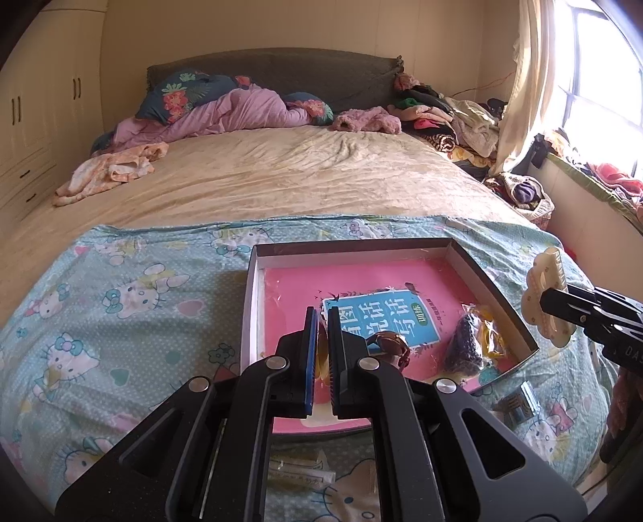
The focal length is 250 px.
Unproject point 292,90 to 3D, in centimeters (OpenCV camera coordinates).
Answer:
(-21.1, -124.5, 155.7)

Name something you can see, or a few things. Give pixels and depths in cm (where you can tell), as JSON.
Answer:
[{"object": "cartoon-cat sheet", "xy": [120, 289], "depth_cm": 25.8}, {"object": "curtained window", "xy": [595, 80]}]

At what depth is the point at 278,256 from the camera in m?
0.317

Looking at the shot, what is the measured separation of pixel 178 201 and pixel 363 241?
1.330 feet

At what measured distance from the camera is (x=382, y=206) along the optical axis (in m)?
0.506

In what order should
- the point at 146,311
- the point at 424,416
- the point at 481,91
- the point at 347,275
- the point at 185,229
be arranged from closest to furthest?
the point at 424,416 < the point at 146,311 < the point at 347,275 < the point at 185,229 < the point at 481,91

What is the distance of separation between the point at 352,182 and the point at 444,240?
317 millimetres

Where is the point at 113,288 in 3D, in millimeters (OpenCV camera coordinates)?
(-294, 46, 258)

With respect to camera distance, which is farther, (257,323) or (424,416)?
(257,323)

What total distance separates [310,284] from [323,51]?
203.3 cm

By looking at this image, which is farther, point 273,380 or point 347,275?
point 347,275

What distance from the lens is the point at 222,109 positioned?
110.7 cm

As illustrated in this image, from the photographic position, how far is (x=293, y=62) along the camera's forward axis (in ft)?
4.789

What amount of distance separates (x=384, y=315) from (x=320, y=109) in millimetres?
1389

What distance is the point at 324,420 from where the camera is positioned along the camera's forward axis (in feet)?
0.566

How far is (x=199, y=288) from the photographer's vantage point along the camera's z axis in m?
0.279

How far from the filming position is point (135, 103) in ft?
4.863

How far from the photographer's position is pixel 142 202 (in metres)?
0.477
